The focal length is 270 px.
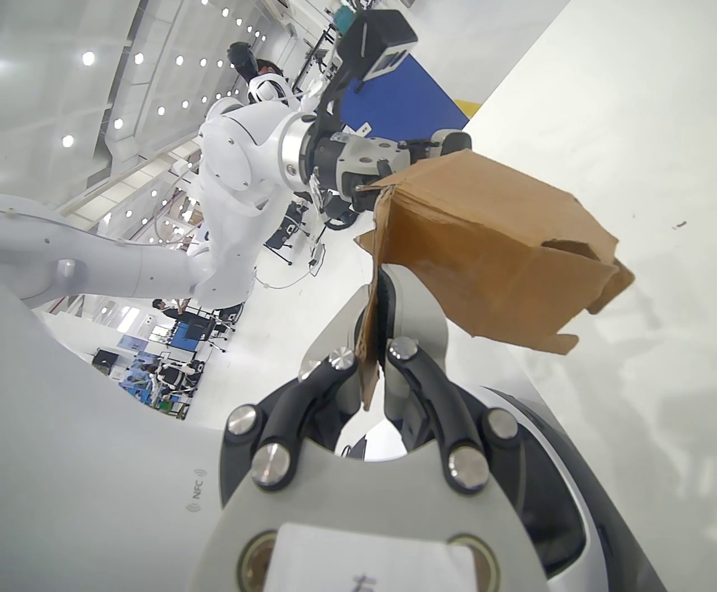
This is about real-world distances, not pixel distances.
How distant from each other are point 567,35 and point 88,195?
6.539 m

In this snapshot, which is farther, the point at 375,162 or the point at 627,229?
the point at 627,229

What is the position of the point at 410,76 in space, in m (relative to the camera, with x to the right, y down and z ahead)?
(0.205, -0.931, 1.205)

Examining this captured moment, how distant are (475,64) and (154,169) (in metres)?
6.005

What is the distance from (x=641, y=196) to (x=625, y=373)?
0.194m

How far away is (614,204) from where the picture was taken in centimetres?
30.0

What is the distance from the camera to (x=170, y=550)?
0.194 m

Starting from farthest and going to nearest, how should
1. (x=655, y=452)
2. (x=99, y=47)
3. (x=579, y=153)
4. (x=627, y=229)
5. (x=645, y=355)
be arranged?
(x=99, y=47) → (x=579, y=153) → (x=627, y=229) → (x=645, y=355) → (x=655, y=452)

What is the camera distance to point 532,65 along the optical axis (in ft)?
1.676

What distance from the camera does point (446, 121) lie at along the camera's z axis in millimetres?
1346

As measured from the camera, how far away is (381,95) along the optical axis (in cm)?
123.7

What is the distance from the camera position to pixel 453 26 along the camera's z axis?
2.909 metres

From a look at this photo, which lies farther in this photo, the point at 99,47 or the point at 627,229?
the point at 99,47

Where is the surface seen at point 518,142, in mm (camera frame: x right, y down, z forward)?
(264, -239, 460)

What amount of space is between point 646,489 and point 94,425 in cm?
48.3

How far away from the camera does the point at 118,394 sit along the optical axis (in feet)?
0.872

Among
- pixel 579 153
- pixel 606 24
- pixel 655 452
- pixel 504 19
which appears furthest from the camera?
pixel 504 19

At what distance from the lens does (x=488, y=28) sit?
7.321 ft

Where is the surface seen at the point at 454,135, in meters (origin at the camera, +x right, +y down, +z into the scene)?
(0.087, -0.142, 0.263)

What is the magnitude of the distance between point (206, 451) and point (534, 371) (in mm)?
374

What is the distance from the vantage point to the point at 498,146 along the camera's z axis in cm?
49.7

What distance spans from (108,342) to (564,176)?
6.227 meters

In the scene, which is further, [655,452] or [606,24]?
[606,24]
